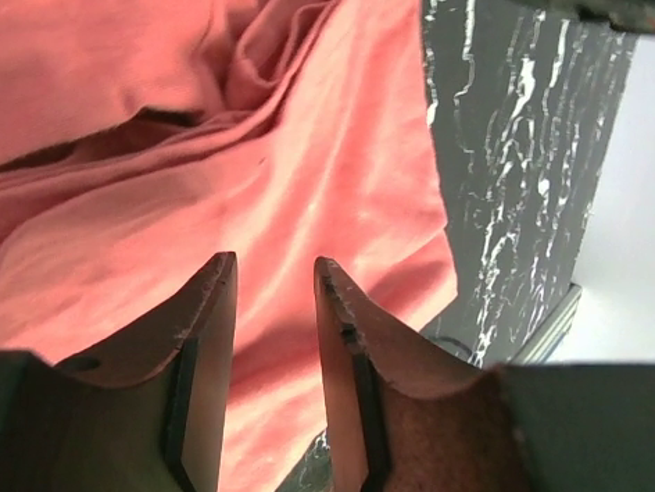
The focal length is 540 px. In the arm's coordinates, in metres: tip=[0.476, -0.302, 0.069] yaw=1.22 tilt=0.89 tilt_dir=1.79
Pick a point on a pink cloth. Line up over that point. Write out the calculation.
Pink cloth: at (28, 7)
Where the gripper would land: (218, 239)
Error right in the picture ≈ -0.038 m
Error up in the picture ≈ 0.068 m
Picture right, in the arm's axes = (cos(yaw), sin(yaw)) = (cos(1.22), sin(1.22)) = (0.344, 0.939)
Picture up, in the arm's axes = (-sin(yaw), cos(yaw)) = (-0.939, 0.344)
Move = error right × picture right + error up × picture up = -0.038 × (0.344, 0.939) + 0.068 × (-0.939, 0.344) = (-0.077, -0.012) m
New position = tip + move = (0.476, -0.302) + (-0.077, -0.012) = (0.399, -0.314) m
Length of the move = √((-0.077)² + (-0.012)²) = 0.078 m
Lined up before the move (within 0.02 m)? 0.078 ≥ 0.02, so no
